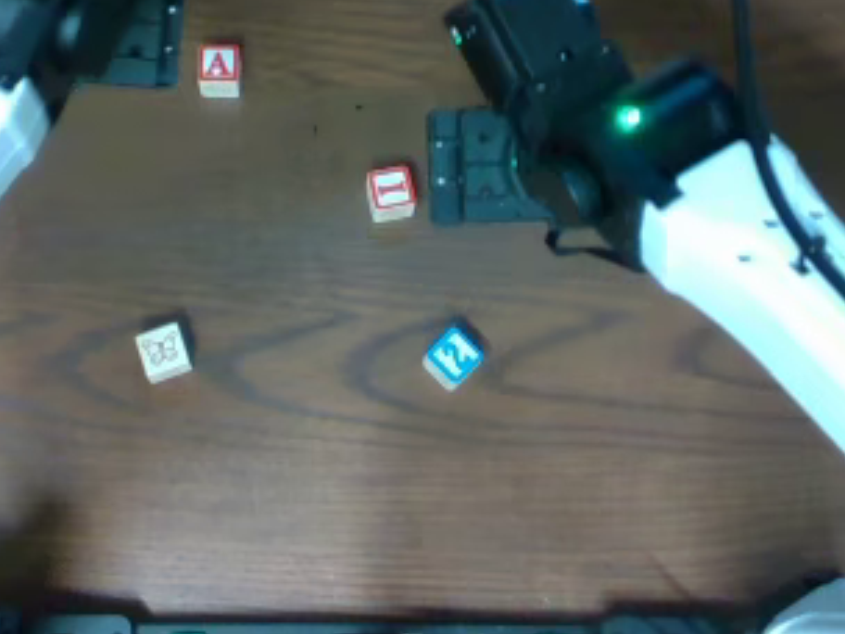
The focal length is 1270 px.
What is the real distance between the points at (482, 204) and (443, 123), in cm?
5.4
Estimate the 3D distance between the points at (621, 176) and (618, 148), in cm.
1.4
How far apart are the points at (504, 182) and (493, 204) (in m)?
0.014
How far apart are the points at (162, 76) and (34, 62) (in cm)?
21.8
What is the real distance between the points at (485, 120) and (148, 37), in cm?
19.4
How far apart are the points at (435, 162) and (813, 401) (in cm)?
28.8
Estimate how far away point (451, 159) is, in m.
0.731
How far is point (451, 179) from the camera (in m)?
0.731
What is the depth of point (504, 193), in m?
0.711
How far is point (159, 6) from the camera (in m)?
0.652
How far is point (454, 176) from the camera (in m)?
0.731
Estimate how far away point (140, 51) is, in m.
0.653
